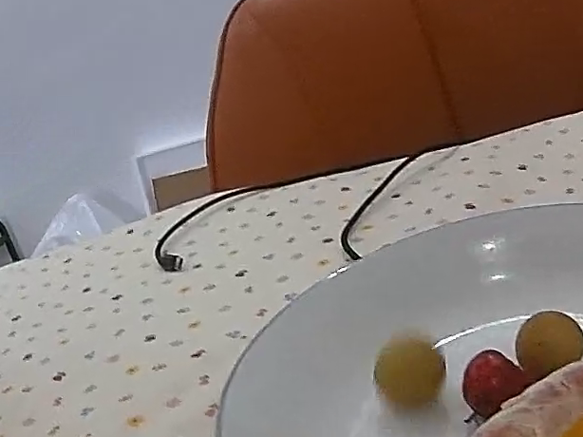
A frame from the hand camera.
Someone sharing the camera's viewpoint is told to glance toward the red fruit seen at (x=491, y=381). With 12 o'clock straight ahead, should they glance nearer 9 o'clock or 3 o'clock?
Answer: 3 o'clock
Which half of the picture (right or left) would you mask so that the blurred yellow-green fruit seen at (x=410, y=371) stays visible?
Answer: left
